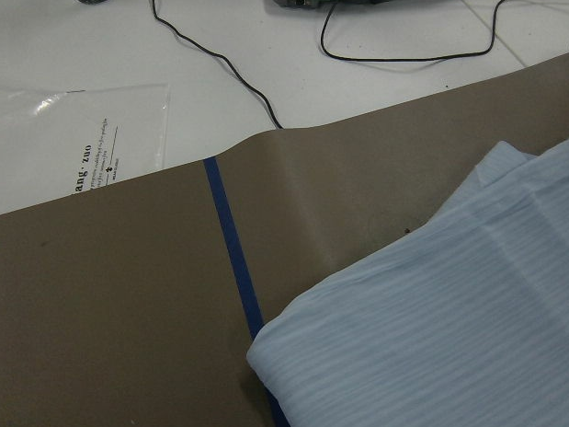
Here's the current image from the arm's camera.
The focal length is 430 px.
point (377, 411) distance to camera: 0.240 m
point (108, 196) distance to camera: 0.336 m
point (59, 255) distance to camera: 0.311 m
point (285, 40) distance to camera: 0.591 m
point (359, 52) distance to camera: 0.568 m
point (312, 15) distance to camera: 0.617 m
